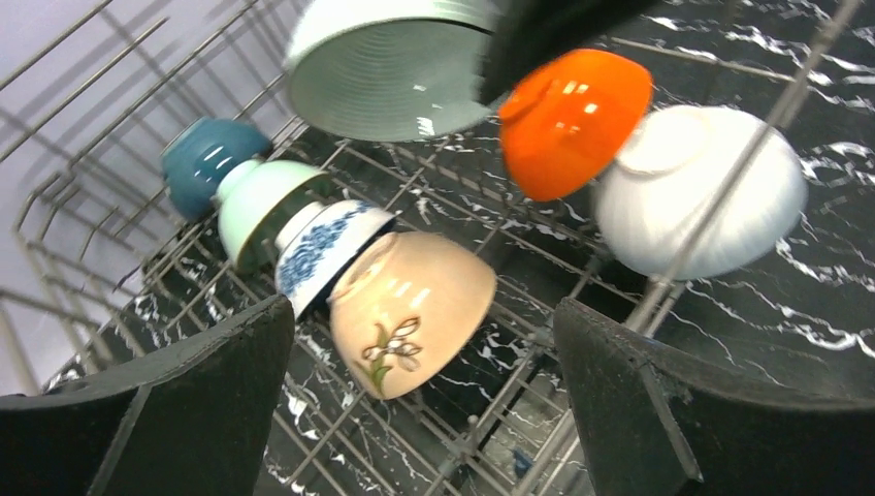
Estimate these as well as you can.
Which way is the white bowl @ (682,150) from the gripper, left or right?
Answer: right
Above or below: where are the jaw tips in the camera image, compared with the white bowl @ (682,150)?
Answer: below
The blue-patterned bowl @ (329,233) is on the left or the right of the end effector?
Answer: left
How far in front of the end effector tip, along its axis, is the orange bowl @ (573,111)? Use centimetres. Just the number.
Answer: 16.7
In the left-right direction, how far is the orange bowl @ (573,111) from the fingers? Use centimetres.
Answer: right by 9.3
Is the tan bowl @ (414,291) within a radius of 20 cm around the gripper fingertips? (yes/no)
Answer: yes
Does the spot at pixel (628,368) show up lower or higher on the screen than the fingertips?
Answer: lower
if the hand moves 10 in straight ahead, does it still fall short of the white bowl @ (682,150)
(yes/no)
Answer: no
